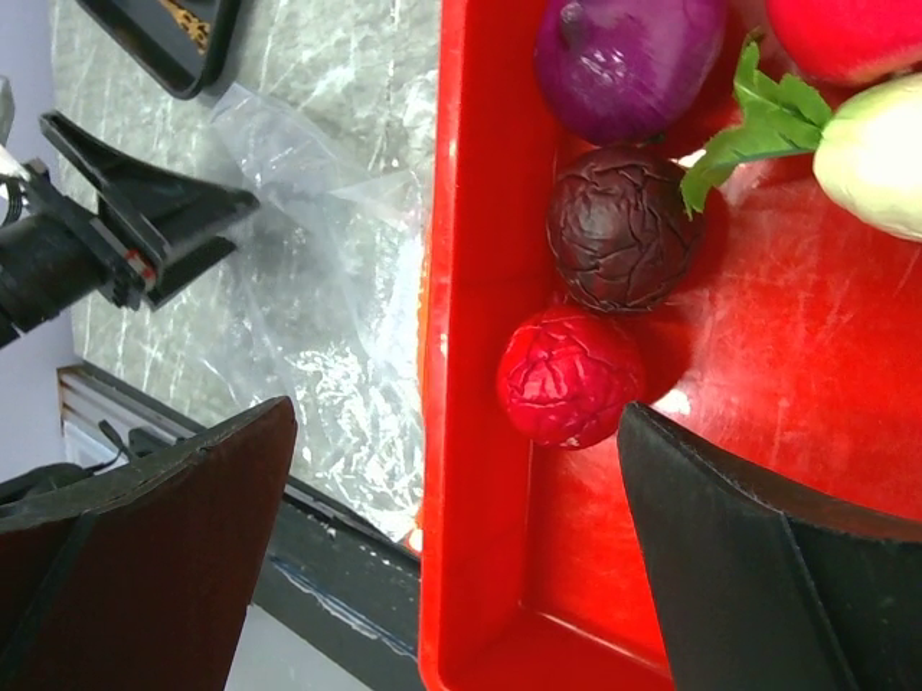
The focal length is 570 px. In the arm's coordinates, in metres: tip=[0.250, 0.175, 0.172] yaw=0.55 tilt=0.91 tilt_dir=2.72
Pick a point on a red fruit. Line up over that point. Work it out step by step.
Red fruit: pixel (571, 370)
Spot straight below the gripper: (617, 352)
Error right in the image ~ -0.013 m
Error up in the image ~ -0.006 m
Image right, in the arm's axes = (cos(yaw), sin(yaw)) = (cos(0.55), sin(0.55)) = (0.853, 0.523)
Image up, in the arm's axes = (-sin(yaw), cos(yaw)) = (-0.523, 0.853)
Move = error right * image right + error up * image up = -0.013 * (0.853, 0.523) + (-0.006) * (-0.523, 0.853) = (-0.008, -0.012) m
Goal = tip + move = (0.250, 0.175) + (-0.008, -0.012) = (0.242, 0.163) m
Distance to move = sqrt((-0.008)**2 + (-0.012)**2) = 0.014 m
Lined up already (within 0.02 m)? 0.014 < 0.02, so yes
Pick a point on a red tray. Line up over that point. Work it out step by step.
Red tray: pixel (782, 353)
Spot straight below the gripper: (617, 352)
Error right in the image ~ 0.056 m
Error up in the image ~ -0.001 m
Image right, in the arm's axes = (cos(yaw), sin(yaw)) = (cos(0.55), sin(0.55)) = (0.853, 0.523)
Image up, in the arm's axes = (-sin(yaw), cos(yaw)) = (-0.523, 0.853)
Move = error right * image right + error up * image up = 0.056 * (0.853, 0.523) + (-0.001) * (-0.523, 0.853) = (0.048, 0.028) m
Goal = tip + move = (0.250, 0.175) + (0.048, 0.028) = (0.298, 0.203) m
Distance to move = sqrt(0.048**2 + 0.028**2) = 0.056 m
Lined up already (within 0.02 m)? 0.056 >= 0.02, so no
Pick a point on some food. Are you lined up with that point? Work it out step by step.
Food: pixel (623, 65)
Spot straight below the gripper: (617, 352)
Error right in the image ~ 0.001 m
Error up in the image ~ 0.111 m
Image right, in the arm's axes = (cos(yaw), sin(yaw)) = (cos(0.55), sin(0.55)) = (0.853, 0.523)
Image up, in the arm's axes = (-sin(yaw), cos(yaw)) = (-0.523, 0.853)
Move = error right * image right + error up * image up = 0.001 * (0.853, 0.523) + 0.111 * (-0.523, 0.853) = (-0.057, 0.095) m
Goal = tip + move = (0.250, 0.175) + (-0.057, 0.095) = (0.193, 0.270) m
Distance to move = sqrt((-0.057)**2 + 0.095**2) = 0.111 m
Lined up (within 0.02 m)? 0.111 >= 0.02, so no
